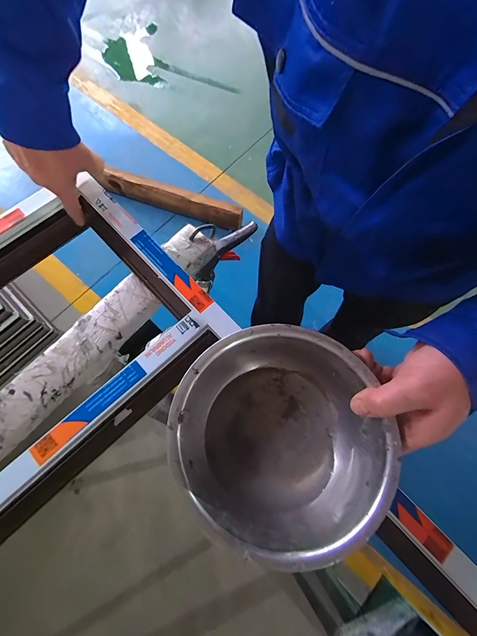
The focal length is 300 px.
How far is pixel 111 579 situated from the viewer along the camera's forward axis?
103.3cm

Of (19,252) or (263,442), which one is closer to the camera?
(263,442)

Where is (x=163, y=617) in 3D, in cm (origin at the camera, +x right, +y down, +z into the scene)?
(-23.8, 95.4, 96.1)

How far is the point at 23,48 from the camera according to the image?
28.7 centimetres

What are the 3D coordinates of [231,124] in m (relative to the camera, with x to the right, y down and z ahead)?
(-0.037, -1.069, 1.664)

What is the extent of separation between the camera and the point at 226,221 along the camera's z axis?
141.0 cm

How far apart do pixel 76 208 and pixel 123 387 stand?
0.276 m

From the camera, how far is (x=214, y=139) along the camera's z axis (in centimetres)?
164.7

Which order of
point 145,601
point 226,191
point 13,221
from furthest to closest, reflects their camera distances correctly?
point 226,191 > point 145,601 > point 13,221

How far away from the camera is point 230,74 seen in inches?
70.21

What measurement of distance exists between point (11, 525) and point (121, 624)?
0.936 m

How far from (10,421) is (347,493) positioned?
0.440 m

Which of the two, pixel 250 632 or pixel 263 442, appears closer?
pixel 263 442

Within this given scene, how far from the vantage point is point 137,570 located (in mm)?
1048

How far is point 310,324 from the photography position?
1.181m

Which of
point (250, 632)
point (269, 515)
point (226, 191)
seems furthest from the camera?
point (226, 191)

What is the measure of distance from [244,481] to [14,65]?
1.533 feet

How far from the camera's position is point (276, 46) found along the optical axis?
9.23 inches

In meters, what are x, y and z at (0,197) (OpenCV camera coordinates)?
(-1.204, -0.609, 1.528)

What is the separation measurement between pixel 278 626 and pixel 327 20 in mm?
1560

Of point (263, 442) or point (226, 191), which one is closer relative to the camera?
point (263, 442)

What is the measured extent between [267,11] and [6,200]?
1787mm

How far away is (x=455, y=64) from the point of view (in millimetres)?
160
